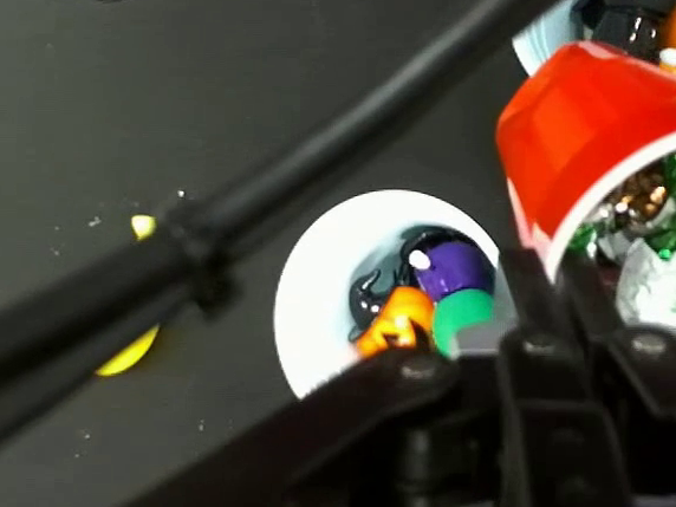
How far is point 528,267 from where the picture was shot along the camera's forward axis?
15.6 cm

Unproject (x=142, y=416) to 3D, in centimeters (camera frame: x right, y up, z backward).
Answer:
(-11.4, -9.5, -52.1)

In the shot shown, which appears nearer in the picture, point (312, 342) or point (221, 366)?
point (312, 342)

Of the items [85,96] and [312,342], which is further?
[85,96]

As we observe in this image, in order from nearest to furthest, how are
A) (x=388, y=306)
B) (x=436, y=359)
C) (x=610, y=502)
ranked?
1. (x=610, y=502)
2. (x=436, y=359)
3. (x=388, y=306)

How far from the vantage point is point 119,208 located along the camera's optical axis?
0.528 m

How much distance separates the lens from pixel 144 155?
0.522m

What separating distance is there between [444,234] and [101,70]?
0.284m

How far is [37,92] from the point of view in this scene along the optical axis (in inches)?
21.89

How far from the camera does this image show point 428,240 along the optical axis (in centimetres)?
35.2

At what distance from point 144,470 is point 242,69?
0.240 meters

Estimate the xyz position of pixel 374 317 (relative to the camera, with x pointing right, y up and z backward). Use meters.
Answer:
(0.015, -0.026, -0.362)

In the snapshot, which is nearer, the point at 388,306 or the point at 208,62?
the point at 388,306

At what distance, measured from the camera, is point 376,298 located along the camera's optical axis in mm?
363

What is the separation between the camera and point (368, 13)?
1.524 feet

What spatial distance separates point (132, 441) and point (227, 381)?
0.244ft

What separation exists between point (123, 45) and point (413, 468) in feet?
1.506

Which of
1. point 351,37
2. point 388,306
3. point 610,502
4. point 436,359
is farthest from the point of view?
point 351,37

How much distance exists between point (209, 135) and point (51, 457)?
8.76 inches

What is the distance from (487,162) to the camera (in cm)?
43.7

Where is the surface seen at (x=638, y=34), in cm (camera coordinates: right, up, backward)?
(11.5, 8.3, -32.2)

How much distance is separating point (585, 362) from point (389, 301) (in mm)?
221

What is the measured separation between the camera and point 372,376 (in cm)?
12.0
